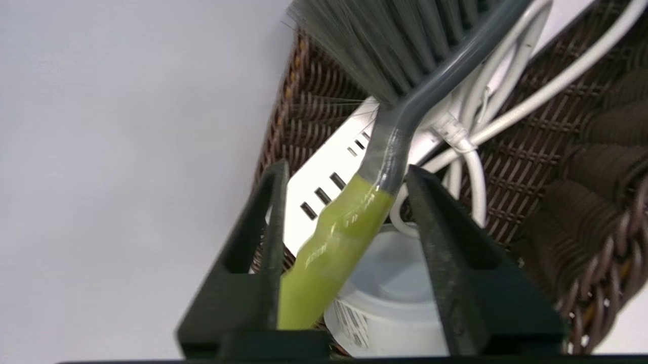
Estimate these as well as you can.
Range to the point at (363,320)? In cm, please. 17.0cm
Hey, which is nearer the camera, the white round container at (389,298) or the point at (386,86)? the point at (386,86)
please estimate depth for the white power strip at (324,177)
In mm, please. 204mm
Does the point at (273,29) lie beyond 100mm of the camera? yes
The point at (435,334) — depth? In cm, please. 15.7cm
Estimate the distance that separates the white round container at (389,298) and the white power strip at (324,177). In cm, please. 8.0cm
